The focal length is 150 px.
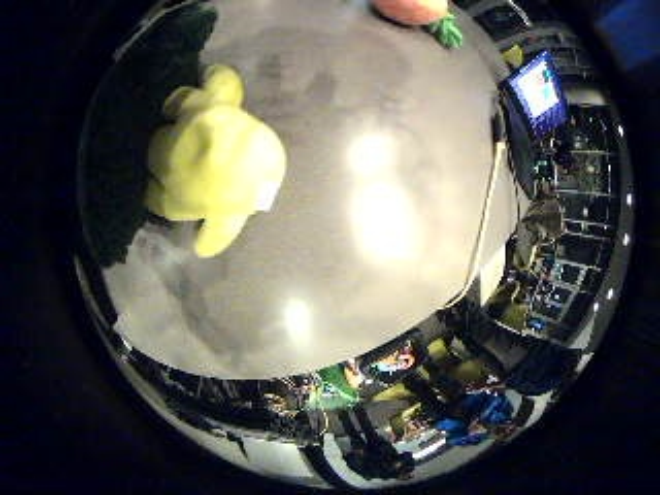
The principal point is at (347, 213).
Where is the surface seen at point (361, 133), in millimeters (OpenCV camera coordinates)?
(9, -58, 113)

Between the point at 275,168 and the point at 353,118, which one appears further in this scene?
the point at 353,118

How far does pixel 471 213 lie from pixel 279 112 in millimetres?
240

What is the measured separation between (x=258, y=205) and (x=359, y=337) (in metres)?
0.156

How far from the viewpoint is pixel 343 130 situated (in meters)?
0.108

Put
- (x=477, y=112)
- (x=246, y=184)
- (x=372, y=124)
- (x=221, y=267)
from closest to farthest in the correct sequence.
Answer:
(x=246, y=184), (x=221, y=267), (x=372, y=124), (x=477, y=112)

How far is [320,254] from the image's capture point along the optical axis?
0.109 m

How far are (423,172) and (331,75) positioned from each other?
0.390 feet

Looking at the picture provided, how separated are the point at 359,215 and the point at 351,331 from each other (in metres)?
0.114

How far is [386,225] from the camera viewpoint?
0.416 feet

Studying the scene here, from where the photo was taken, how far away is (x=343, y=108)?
107 mm

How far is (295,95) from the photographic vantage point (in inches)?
3.69

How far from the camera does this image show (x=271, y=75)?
0.085 meters

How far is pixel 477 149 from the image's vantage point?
17.5cm

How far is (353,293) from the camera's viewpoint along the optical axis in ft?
0.398

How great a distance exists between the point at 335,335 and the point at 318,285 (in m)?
0.061

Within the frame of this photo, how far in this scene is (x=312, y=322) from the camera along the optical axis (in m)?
0.111

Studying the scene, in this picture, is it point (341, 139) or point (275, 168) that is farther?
point (341, 139)

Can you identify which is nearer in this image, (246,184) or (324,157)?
(246,184)

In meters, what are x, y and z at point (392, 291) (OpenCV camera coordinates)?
(0.041, 0.082, 0.136)

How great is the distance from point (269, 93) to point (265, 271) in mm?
128

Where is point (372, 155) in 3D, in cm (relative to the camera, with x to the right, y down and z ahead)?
(1.7, -4.1, 11.7)

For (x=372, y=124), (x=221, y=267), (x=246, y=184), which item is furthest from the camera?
(x=372, y=124)
